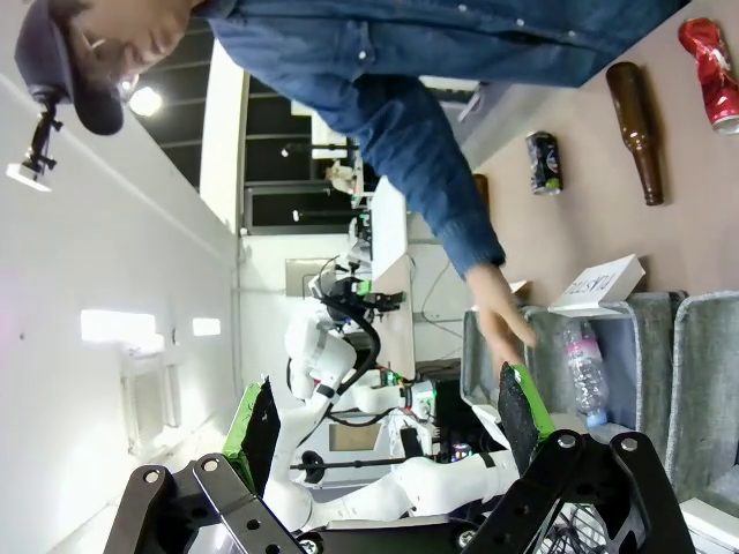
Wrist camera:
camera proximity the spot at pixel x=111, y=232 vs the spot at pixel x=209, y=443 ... the spot at pixel x=111, y=232
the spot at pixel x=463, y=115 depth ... 3.24 m
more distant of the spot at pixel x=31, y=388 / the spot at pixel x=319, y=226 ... the spot at pixel x=319, y=226
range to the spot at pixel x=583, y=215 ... 0.63 m
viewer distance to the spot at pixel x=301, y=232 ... 5.59 m
